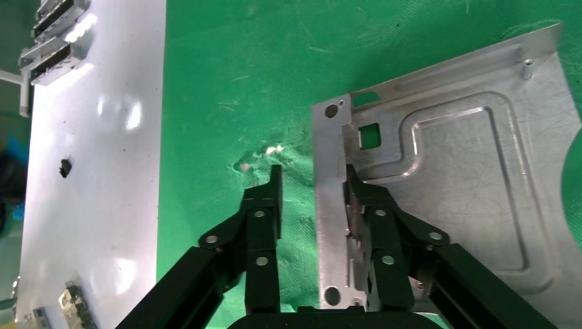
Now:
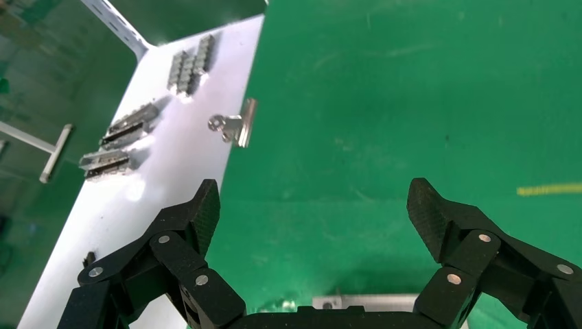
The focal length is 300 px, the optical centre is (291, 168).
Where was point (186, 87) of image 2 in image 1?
out of view
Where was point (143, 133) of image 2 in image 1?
[79, 12]
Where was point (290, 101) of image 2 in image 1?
out of view
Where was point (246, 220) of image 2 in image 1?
[204, 61]
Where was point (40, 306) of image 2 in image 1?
[35, 222]
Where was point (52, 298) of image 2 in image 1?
[43, 213]
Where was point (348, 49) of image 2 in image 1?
out of view
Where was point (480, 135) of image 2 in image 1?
out of view
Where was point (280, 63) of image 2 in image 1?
out of view
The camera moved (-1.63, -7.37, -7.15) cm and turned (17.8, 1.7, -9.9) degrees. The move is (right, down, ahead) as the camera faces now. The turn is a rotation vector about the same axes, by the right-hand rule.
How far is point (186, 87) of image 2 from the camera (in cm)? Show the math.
Match in image 1: out of view, so can't triangulate
Estimated depth ≈ 68.3 cm
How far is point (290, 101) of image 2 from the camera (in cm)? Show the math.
Match in image 1: out of view, so can't triangulate
Estimated depth ≈ 36.4 cm
